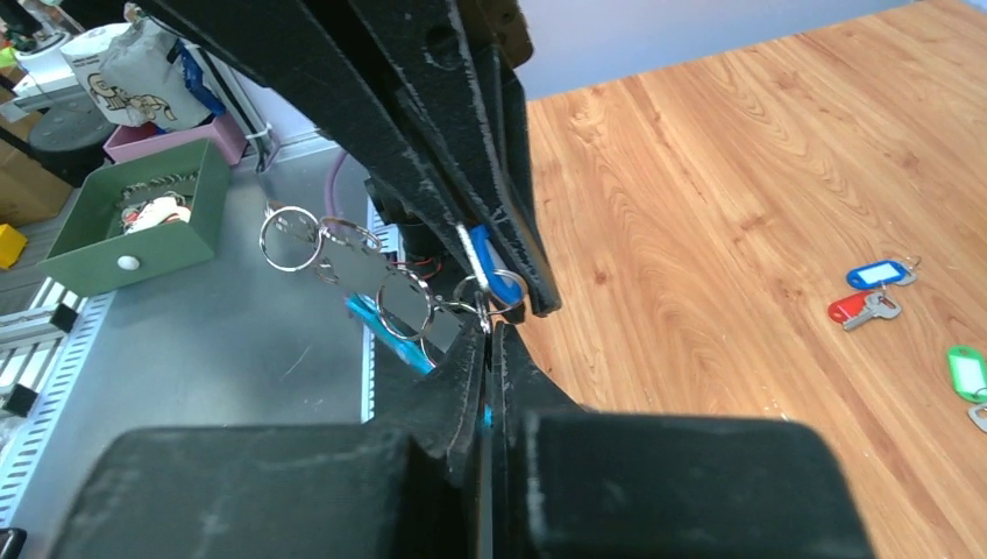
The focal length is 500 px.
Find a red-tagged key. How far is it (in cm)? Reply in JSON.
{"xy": [844, 309], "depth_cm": 42.6}
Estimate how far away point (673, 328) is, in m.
0.449
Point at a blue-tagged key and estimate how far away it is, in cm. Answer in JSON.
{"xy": [886, 273], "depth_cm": 43.9}
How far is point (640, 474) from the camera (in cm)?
3.2
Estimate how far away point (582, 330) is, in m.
0.468
